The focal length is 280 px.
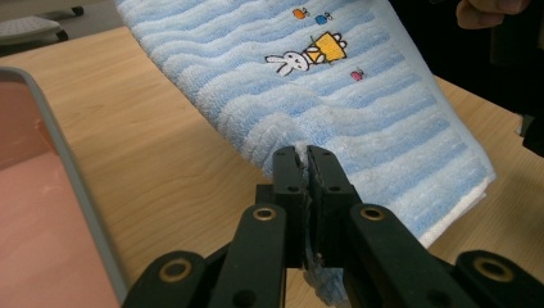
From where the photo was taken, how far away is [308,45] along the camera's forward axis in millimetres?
178

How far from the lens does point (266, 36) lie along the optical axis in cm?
17.8

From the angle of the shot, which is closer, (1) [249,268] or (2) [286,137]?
(1) [249,268]

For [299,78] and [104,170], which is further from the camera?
[104,170]

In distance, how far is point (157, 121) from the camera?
0.308m

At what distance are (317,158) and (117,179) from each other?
0.227 metres

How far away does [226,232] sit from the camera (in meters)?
0.225

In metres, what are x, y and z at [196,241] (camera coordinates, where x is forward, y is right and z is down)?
(0.219, -0.059, 0.069)

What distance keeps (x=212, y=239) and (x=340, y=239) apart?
0.536 feet

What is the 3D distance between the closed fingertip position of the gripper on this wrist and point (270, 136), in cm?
1.9

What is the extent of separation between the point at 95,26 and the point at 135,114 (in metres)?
1.742

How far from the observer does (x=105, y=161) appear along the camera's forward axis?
0.269 metres

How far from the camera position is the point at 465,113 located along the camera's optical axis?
0.329m

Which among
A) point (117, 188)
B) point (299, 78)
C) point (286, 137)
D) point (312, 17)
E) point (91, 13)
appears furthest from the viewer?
point (91, 13)

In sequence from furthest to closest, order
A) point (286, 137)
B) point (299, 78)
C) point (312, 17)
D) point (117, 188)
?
point (117, 188) > point (312, 17) > point (299, 78) > point (286, 137)

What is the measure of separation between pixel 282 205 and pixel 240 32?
0.136 metres

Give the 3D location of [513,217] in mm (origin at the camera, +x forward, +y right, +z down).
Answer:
(239, 209, 55)

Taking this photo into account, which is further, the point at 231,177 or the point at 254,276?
the point at 231,177

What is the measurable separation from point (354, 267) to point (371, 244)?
0.64 inches

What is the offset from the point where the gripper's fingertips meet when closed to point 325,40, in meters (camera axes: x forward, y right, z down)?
(0.068, 0.025, -0.082)

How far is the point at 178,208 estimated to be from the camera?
23.9cm

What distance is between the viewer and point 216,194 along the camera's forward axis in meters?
0.249

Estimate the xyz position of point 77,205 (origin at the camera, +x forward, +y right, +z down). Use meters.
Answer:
(0.233, -0.164, 0.044)

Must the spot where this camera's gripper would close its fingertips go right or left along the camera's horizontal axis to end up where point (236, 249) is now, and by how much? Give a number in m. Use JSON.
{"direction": "left", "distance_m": 0.017}

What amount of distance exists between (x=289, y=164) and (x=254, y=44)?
0.109 m

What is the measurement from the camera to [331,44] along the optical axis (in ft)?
0.593

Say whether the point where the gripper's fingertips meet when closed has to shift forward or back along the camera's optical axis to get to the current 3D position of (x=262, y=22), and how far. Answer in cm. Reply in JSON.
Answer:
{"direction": "forward", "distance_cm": 6.9}
